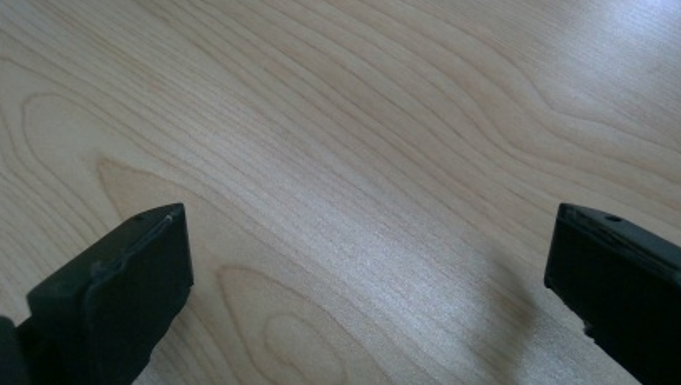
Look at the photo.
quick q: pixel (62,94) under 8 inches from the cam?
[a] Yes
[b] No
a

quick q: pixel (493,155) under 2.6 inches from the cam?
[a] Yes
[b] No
b

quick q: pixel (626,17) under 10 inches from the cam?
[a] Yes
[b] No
a

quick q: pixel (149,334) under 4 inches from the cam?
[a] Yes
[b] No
a

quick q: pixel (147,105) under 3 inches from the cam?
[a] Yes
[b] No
b

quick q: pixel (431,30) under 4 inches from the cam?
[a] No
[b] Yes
a

